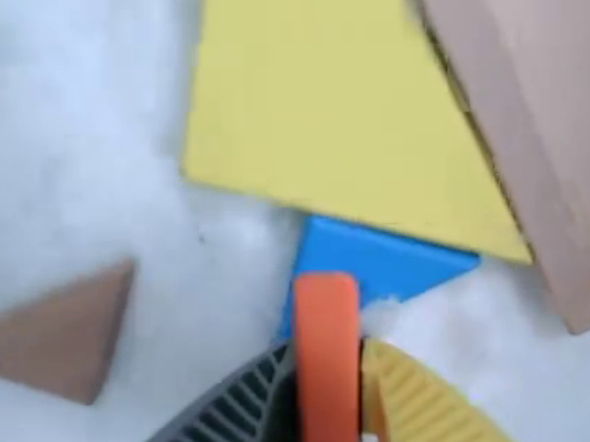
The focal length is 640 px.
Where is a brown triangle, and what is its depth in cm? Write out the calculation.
Location: (48, 333)
Edges: (31, 299), (75, 402)
Size in the image = sqrt((75 - 31)**2 + (402 - 299)**2) = 112 px
Physical size ~ 2.4 cm
Depth = focal length * physical size / size in the image = 640 * 2.4 / 112 = 13.7 cm
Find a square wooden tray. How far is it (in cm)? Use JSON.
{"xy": [527, 178], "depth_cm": 11.7}
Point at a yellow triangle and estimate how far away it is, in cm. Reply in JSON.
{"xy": [316, 93], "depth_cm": 11.0}
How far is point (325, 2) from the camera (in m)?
0.105
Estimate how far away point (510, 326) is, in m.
0.138
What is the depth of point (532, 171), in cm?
11.6
